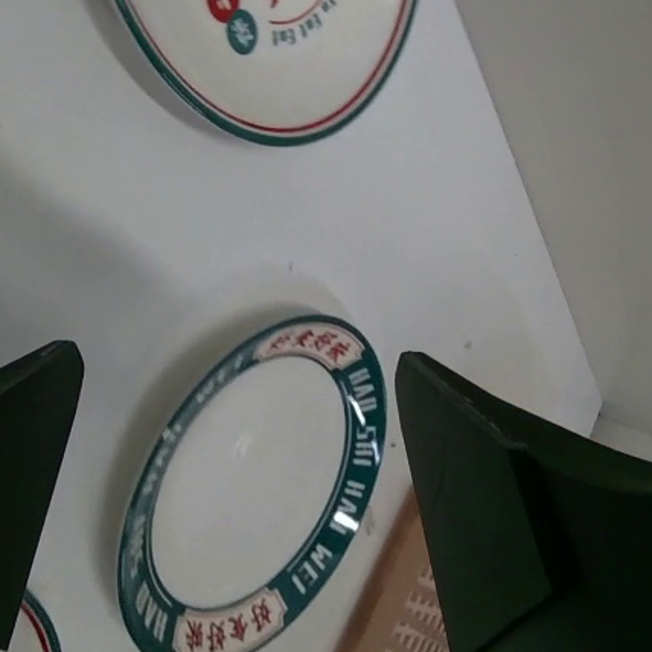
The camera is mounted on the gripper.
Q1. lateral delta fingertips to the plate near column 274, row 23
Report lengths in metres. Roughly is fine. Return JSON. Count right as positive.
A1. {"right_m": 0.01}

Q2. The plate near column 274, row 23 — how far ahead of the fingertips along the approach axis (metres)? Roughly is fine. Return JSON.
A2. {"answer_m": 0.19}

